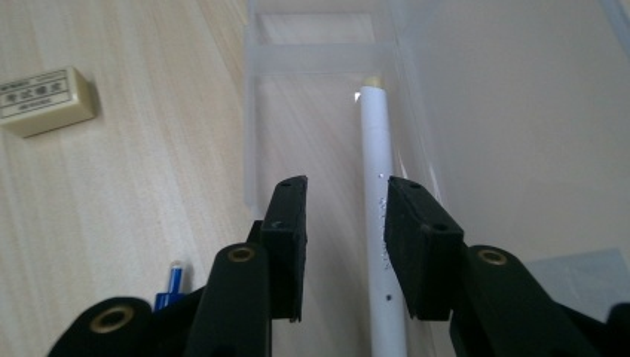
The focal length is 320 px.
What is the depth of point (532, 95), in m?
0.100
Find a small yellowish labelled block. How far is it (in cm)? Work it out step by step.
Location: (46, 101)
Edge pixels: (37, 76), (50, 128)
Apparent size = sqrt((50 - 37)^2 + (128 - 76)^2) = 54 px
Physical size: about 2.3 cm
Distance = focal length * physical size / apparent size = 320 * 2.3 / 54 = 13.6 cm
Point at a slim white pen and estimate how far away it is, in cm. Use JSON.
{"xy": [388, 335], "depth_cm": 9.6}
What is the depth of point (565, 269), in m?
0.084
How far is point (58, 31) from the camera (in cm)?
16.5
